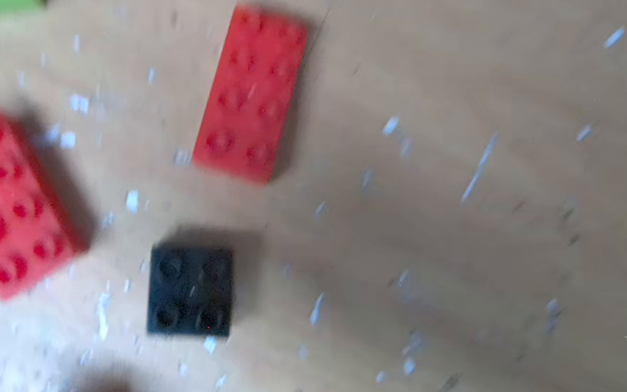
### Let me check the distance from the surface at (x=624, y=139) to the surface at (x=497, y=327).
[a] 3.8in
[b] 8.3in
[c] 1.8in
[a]

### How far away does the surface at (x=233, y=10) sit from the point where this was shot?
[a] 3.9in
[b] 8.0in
[b]

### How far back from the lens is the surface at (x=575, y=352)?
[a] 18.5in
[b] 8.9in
[b]

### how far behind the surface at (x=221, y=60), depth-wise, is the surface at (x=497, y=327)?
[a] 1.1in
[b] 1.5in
[b]

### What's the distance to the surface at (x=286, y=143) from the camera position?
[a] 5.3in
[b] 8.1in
[b]

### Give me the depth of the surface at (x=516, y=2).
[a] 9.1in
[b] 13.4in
[a]

